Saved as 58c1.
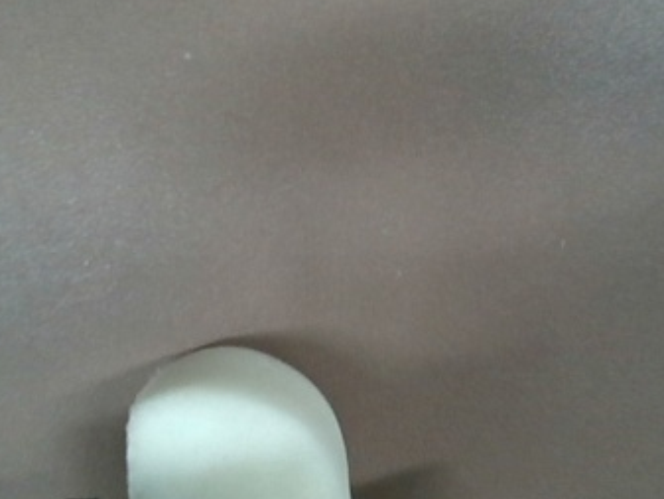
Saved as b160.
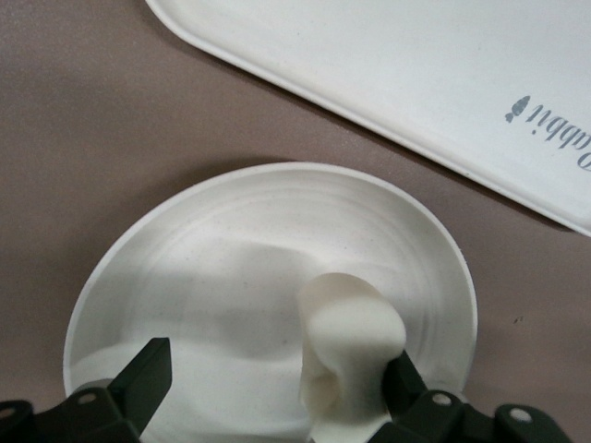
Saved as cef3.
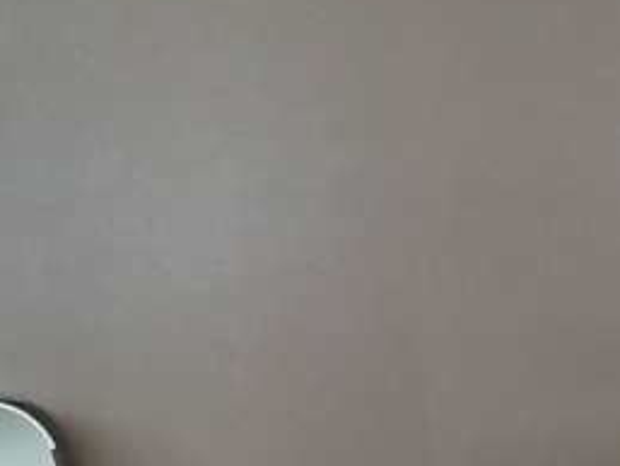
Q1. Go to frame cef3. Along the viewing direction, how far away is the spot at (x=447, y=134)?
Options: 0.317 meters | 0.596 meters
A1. 0.596 meters

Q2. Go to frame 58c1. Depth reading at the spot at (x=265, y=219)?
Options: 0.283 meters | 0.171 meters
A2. 0.171 meters

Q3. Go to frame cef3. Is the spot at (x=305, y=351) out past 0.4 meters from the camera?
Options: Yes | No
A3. Yes

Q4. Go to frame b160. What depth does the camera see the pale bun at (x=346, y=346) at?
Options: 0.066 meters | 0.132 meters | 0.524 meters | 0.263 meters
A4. 0.132 meters

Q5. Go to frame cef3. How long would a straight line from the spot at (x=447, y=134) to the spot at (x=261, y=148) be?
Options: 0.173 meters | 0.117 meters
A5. 0.117 meters

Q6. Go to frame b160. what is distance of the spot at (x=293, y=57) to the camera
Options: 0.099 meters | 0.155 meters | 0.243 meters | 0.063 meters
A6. 0.155 meters

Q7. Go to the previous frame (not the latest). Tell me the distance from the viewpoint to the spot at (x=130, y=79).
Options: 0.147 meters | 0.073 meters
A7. 0.147 meters

